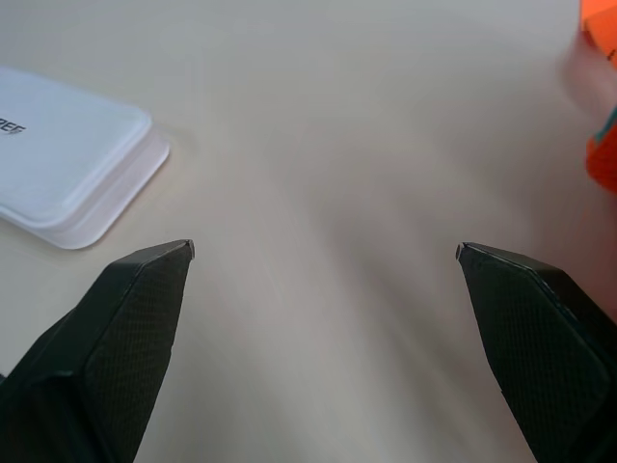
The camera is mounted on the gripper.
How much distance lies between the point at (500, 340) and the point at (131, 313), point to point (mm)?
73 millimetres.
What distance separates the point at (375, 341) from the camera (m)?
0.137 metres.
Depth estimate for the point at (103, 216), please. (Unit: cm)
17.4 centimetres.
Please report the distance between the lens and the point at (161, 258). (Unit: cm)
8.0 centimetres.
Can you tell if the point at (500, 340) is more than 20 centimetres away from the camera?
No.
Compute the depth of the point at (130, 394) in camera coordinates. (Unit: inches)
2.5 inches.
